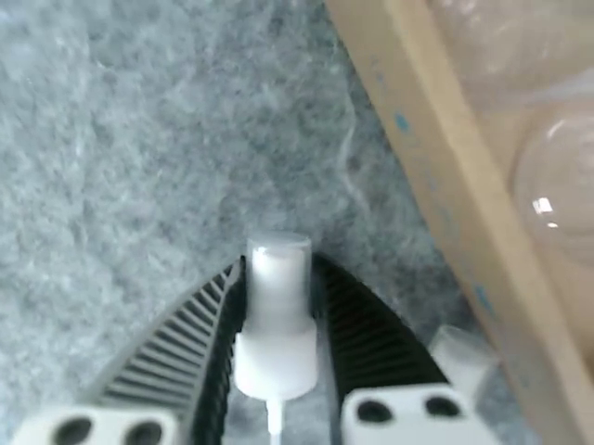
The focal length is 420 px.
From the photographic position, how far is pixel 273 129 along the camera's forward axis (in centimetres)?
11.7

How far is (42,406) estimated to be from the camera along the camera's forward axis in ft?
0.456

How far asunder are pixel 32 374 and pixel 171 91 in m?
0.102

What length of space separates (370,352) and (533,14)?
94 millimetres

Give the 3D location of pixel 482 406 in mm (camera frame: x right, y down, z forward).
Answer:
(60, 58, 136)

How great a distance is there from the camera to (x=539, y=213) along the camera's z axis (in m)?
0.120

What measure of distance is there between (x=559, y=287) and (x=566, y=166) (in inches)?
1.44

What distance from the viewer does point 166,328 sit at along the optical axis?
3.97 inches

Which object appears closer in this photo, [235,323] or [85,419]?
[85,419]

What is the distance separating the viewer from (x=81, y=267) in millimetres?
129

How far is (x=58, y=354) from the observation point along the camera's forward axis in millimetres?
135

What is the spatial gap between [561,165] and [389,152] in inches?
1.84

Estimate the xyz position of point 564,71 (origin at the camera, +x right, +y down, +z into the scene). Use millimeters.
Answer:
(71, -41, 110)

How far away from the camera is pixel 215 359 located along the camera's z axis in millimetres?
95

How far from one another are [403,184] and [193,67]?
67mm

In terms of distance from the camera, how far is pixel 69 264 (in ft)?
0.422

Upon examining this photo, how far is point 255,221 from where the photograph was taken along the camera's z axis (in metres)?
0.124

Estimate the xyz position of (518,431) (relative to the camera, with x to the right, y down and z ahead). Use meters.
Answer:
(0.072, 0.067, 0.136)

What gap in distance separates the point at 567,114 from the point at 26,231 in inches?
6.20

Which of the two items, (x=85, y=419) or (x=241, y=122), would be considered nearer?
(x=85, y=419)
